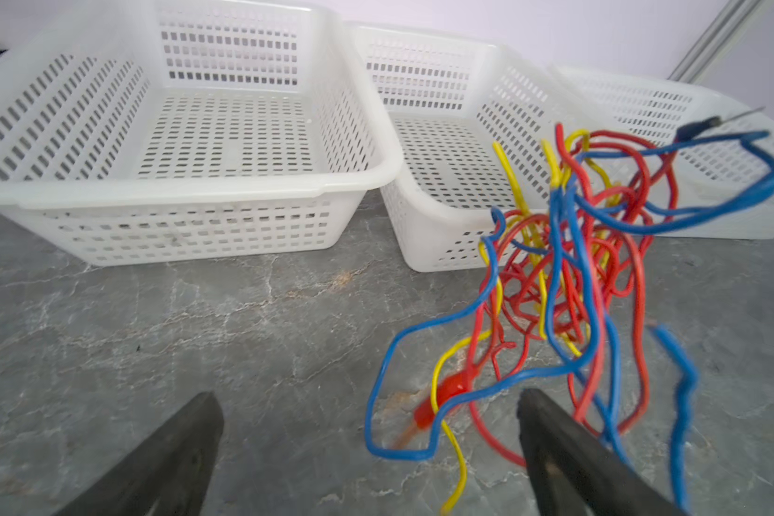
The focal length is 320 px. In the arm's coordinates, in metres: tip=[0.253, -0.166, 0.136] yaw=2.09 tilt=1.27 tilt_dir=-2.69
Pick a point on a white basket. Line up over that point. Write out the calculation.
White basket: pixel (184, 128)
Going straight down, the gripper lands at: (318, 492)
Offset right in the image: about -0.183 m
Offset up in the image: about 0.309 m
Image right, in the arm's axes = (cos(yaw), sin(yaw)) = (cos(2.09), sin(2.09)) = (-0.496, 0.868)
Image up, in the arm's axes = (-sin(yaw), cos(yaw)) = (-0.868, -0.496)
Move = offset right * image right + offset up * image up = -0.183 * (-0.496, 0.868) + 0.309 * (-0.868, -0.496) = (-0.177, -0.312) m
Goal = tip + move = (0.253, -0.166) + (-0.177, -0.312) = (0.076, -0.478) m
Length of the move = sqrt((-0.177)^2 + (-0.312)^2) = 0.359 m
Lined up before moving (within 0.02 m)? 0.359 >= 0.02, so no
